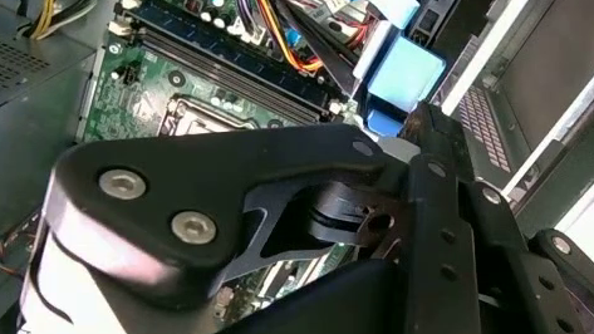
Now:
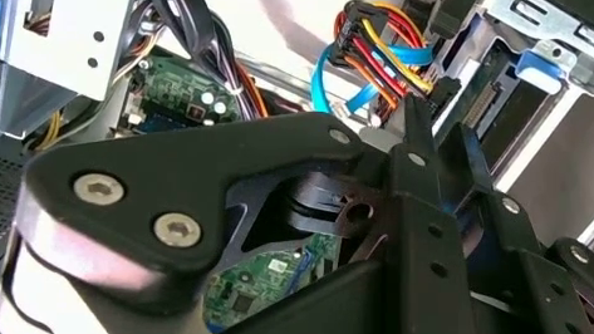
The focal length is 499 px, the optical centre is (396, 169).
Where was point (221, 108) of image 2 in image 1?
[219, 1]
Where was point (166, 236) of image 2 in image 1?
on the gripper
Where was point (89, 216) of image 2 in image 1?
on the gripper
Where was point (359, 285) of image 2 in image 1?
on the gripper
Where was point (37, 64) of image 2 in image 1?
out of view
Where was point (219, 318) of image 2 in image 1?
hidden
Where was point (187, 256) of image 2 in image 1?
on the gripper
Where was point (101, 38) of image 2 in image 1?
out of view
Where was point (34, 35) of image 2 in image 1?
out of view
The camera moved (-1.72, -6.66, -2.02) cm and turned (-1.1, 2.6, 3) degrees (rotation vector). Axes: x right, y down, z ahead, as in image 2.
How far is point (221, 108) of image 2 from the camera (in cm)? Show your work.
Match in image 1: (219, 1)
Lens distortion: small
With the camera's turn undone = (219, 1) rotated by (1.1, -2.6, -3) degrees = (183, -2)
Disparity in y = -2 - 108 = -110 px
Pixels from centre = -2 - 169 = -171 px
Depth = (focal length * move down - pixels from centre * move ahead) / disparity = (499 * (-6.66) - (-171) * (-2.02)) / (-110) = (-3323.34 - 345.42) / (-110) = -3668.76 / (-110) = 33.4 cm
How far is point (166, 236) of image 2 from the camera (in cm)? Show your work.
Match in image 1: it moves with the camera, so can't triangulate
Depth ~ 6.7 cm
